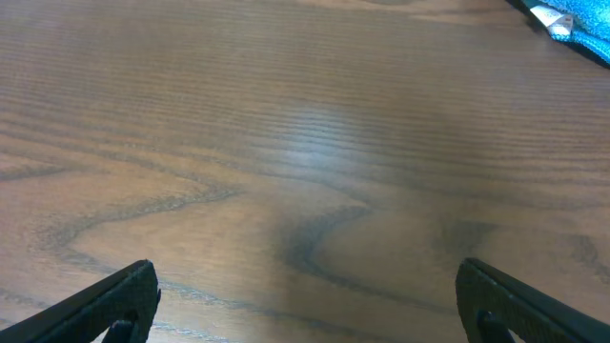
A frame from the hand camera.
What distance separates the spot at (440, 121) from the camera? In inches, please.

8.7

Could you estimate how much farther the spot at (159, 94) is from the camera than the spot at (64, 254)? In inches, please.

1.9

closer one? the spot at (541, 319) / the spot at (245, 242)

spot at (541, 319)

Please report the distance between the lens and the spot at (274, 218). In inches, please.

7.4

